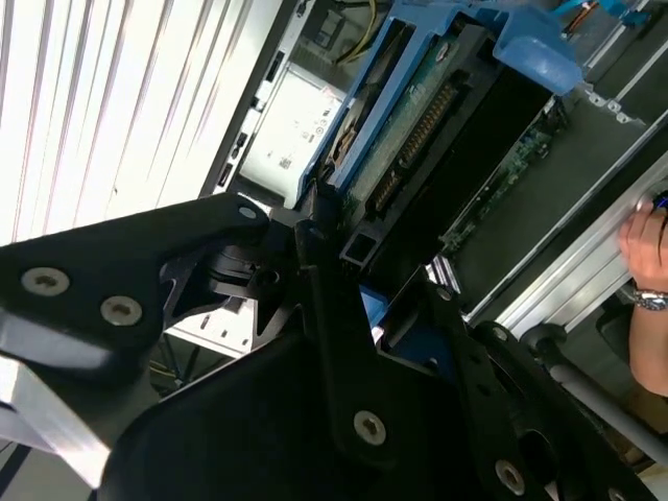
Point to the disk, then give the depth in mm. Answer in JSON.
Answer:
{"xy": [412, 141], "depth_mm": 106}

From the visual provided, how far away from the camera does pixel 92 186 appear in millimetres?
592

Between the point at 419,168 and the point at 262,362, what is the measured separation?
63mm

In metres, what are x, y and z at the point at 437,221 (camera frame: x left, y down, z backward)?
(-0.028, -0.007, -0.112)

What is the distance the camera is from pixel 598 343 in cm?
184.9

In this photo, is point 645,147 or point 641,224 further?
point 641,224

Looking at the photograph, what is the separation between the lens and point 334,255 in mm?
109

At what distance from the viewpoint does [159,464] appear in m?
0.053

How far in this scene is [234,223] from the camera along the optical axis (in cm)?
10.2

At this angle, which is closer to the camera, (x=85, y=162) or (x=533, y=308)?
(x=85, y=162)

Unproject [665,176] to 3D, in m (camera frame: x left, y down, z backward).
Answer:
(-0.467, -0.101, -0.573)

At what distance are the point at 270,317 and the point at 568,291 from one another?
0.708 metres

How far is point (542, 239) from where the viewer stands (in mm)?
435

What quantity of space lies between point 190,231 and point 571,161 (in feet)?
1.586

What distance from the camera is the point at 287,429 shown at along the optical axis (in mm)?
66

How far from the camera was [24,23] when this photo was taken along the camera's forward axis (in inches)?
18.89

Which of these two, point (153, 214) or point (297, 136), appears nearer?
point (153, 214)

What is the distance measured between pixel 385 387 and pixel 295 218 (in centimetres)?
6.5
